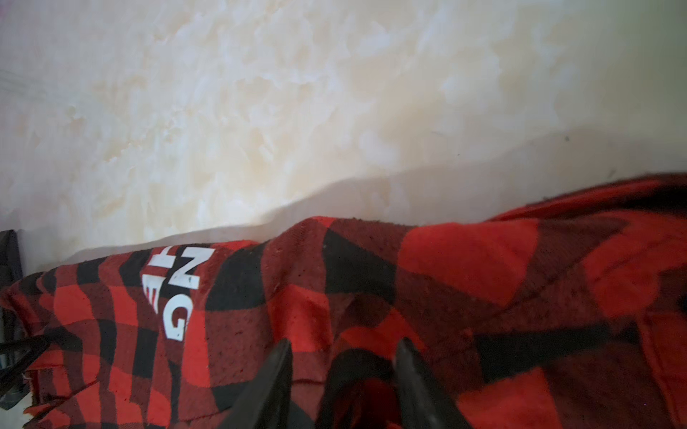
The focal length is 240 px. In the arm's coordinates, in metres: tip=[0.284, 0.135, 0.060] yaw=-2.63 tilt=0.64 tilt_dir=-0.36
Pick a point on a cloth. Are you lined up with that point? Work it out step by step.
Cloth: at (528, 333)
Going straight down, the gripper lands at: (375, 309)
Offset right in the picture ≈ 0.063 m
Offset up in the picture ≈ 0.015 m, ignoring height (the point only appears below the landing spot because of the viewpoint)
Picture right, in the arm's axes = (cos(yaw), sin(yaw)) = (cos(-2.63), sin(-2.63)) = (-0.872, -0.490)
Picture up, in the arm's axes = (-sin(yaw), cos(yaw)) = (0.490, -0.872)
Move = offset right × picture right + offset up × picture up = 0.063 × (-0.872, -0.490) + 0.015 × (0.490, -0.872) = (-0.048, -0.044) m
Goal = tip + move = (0.284, 0.135) + (-0.048, -0.044) = (0.236, 0.091) m
Distance to move = √((-0.048)² + (-0.044)²) = 0.065 m
Lined up (within 0.02 m)? 0.065 ≥ 0.02, so no
